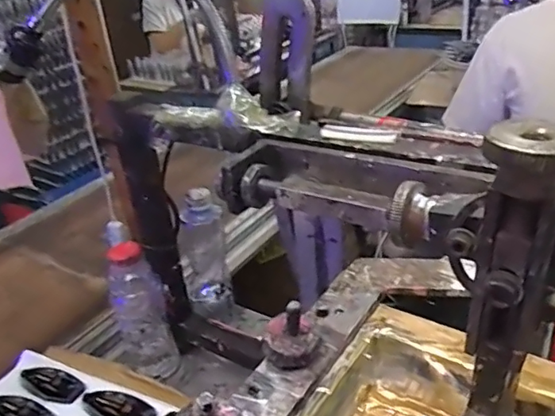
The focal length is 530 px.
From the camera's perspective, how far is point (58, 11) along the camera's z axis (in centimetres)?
54.3

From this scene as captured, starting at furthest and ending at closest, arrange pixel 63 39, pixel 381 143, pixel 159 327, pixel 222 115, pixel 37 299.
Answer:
pixel 37 299, pixel 159 327, pixel 63 39, pixel 222 115, pixel 381 143

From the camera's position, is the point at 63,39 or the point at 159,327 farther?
the point at 159,327

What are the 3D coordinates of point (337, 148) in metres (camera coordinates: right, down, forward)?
(0.050, -0.050, 0.444)

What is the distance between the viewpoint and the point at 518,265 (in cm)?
17.2

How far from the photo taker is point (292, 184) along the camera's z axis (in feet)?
1.422

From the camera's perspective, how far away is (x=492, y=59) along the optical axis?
106.1 cm

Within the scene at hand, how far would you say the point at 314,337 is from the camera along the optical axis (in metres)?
0.285

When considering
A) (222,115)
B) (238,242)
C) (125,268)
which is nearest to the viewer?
(222,115)

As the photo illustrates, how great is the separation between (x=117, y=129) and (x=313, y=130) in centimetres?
25.4

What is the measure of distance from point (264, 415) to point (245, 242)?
891 mm

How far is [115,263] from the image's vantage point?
26.02 inches

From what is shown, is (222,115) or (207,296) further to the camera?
(207,296)

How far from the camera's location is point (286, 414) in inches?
10.27

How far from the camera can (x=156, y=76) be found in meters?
2.416

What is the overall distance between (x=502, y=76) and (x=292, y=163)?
2.519ft

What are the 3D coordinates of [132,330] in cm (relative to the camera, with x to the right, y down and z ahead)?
(-19.2, 16.3, 70.9)

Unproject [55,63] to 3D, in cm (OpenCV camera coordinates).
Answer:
(-25.5, -16.6, 61.1)

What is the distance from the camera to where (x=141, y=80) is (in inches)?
96.80

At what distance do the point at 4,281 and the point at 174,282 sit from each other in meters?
0.567

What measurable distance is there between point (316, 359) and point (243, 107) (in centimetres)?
27.8

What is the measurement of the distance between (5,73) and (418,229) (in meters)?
0.523
